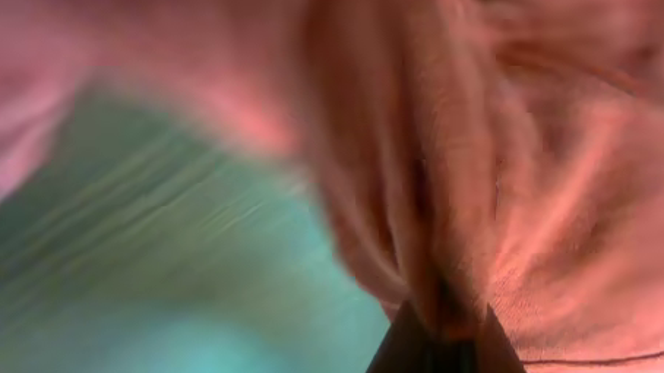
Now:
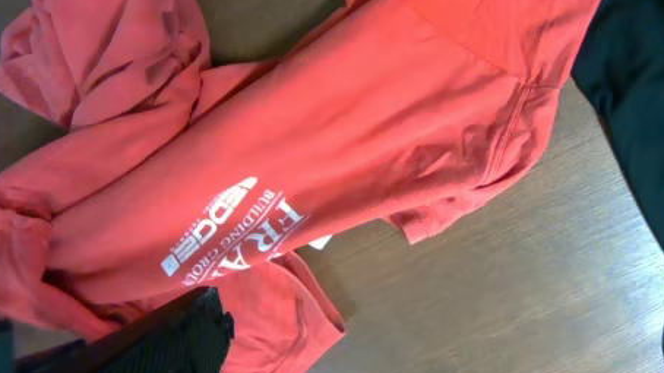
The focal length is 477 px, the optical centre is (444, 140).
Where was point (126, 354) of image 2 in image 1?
on the gripper
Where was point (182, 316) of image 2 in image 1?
on the gripper
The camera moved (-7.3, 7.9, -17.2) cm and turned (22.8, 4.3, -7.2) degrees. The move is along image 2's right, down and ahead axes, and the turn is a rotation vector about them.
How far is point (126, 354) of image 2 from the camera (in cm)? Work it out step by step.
Match in image 1: it moves with the camera, so can't triangulate
Depth ~ 6.6 cm
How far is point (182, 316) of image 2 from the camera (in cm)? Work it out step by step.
Match in image 1: it moves with the camera, so can't triangulate
Depth ~ 8.0 cm
